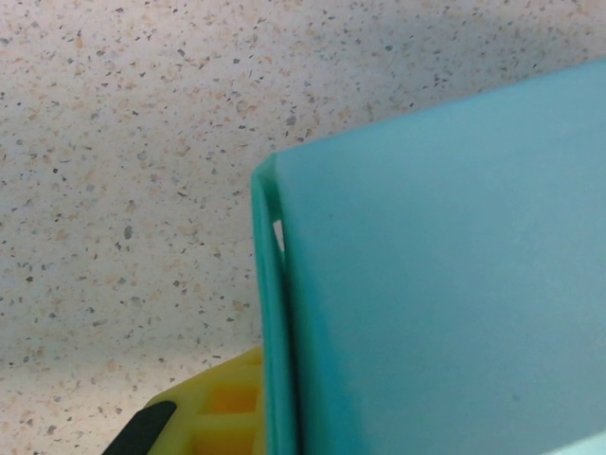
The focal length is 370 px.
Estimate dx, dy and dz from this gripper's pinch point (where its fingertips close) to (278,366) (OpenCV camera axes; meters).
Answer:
(-0.006, -0.007, -0.020)

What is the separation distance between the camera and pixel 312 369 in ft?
0.226

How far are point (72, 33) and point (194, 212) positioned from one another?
0.103m

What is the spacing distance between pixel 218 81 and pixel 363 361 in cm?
14.6

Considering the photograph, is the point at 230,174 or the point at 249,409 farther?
the point at 230,174

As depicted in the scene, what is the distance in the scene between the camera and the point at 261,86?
170 mm

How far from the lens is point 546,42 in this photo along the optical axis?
0.618ft

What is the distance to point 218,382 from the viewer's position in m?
0.069

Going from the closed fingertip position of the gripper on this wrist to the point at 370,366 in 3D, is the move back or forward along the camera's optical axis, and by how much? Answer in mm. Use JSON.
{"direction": "back", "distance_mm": 29}

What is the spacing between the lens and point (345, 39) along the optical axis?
0.179m

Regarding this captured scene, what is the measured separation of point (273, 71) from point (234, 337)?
0.120 metres

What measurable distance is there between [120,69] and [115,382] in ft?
0.440

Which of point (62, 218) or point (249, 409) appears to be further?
point (62, 218)

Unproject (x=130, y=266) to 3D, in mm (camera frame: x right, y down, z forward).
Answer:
(-70, 16, 150)

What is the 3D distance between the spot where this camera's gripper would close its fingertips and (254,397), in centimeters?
2.5

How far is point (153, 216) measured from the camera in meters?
0.154

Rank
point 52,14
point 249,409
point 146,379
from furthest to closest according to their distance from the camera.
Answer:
point 52,14
point 146,379
point 249,409

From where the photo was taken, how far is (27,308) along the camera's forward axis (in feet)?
0.470

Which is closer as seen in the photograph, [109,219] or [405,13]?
[109,219]

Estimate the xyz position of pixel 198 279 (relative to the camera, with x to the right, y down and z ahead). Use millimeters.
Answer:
(-43, 21, 151)

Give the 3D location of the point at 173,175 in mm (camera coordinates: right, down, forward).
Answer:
(-56, -22, 158)

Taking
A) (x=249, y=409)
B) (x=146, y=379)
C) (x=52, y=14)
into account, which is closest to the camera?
(x=249, y=409)

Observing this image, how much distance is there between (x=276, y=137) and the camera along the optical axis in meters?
0.166

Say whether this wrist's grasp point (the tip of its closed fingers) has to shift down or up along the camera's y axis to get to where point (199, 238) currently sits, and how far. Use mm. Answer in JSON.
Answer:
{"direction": "up", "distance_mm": 29}

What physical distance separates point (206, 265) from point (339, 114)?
0.090 meters

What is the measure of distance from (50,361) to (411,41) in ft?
0.697

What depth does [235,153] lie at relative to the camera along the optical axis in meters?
0.163
